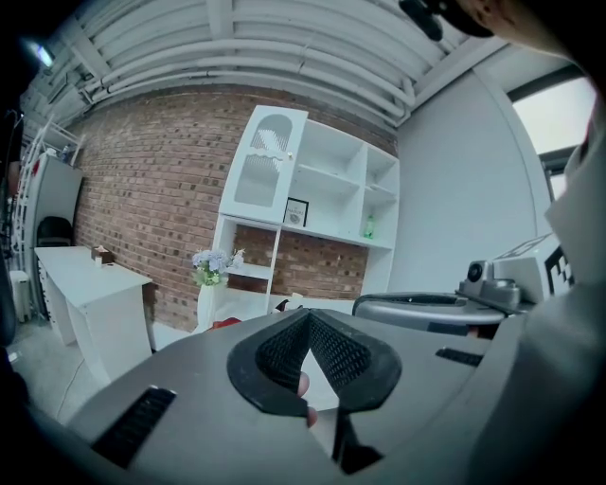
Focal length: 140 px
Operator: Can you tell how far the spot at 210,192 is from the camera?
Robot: 84.2 cm or so.
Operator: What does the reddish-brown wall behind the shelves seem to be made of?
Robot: Brick
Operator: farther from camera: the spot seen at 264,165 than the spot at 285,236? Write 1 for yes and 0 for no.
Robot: 0
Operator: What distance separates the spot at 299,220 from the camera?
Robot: Looks like 88.8 cm.
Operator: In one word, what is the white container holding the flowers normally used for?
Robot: Display
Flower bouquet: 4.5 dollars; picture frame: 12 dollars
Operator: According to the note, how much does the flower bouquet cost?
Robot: 4.5 dollars
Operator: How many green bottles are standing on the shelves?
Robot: There is one green bottle.
